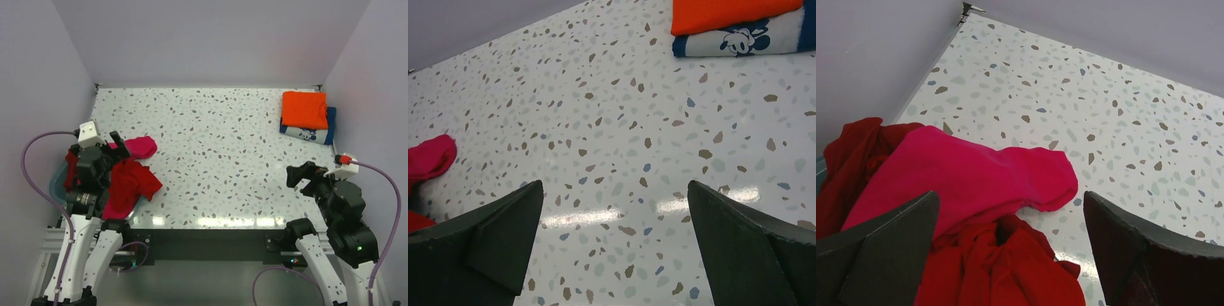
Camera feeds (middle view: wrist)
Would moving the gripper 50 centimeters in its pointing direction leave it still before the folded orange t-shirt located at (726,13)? Nope.
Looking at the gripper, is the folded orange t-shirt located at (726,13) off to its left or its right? Right.
